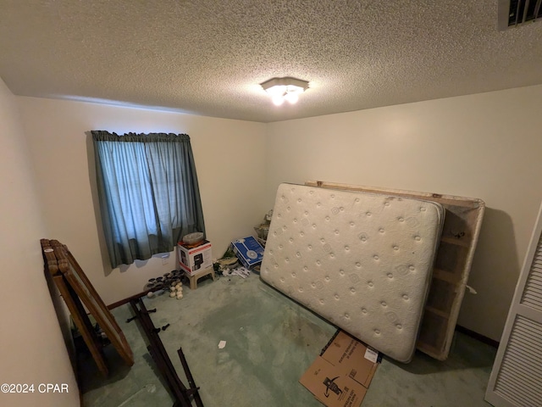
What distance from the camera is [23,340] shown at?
72 centimetres

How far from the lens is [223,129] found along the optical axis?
3000 mm

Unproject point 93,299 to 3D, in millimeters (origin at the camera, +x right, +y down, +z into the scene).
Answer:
(-1459, 790, 1689)

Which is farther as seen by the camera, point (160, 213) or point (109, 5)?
point (160, 213)

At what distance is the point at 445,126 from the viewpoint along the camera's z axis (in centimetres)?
187

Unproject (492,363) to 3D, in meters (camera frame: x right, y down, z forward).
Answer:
(1.89, 1.36, 1.75)

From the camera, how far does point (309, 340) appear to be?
1.97 meters

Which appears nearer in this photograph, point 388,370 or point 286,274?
point 388,370

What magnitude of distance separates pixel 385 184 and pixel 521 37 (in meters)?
1.55

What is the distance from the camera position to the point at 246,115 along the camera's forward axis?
2.77 m

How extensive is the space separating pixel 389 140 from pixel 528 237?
1.36 metres

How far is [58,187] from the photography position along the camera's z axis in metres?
1.93

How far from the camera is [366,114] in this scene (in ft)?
7.68

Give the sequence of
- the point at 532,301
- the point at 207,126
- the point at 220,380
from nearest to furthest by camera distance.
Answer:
1. the point at 532,301
2. the point at 220,380
3. the point at 207,126

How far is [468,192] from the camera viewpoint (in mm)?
1829

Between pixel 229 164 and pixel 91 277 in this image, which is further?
pixel 229 164

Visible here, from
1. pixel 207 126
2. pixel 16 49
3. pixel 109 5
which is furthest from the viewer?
pixel 207 126

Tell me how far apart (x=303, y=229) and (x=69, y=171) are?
242 centimetres

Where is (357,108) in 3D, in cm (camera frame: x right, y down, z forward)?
(99, -107, 233)

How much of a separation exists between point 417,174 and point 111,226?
321 cm

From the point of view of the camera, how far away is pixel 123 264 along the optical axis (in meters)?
2.39

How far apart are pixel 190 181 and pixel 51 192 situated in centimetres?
129

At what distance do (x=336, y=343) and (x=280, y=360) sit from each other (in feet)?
1.81
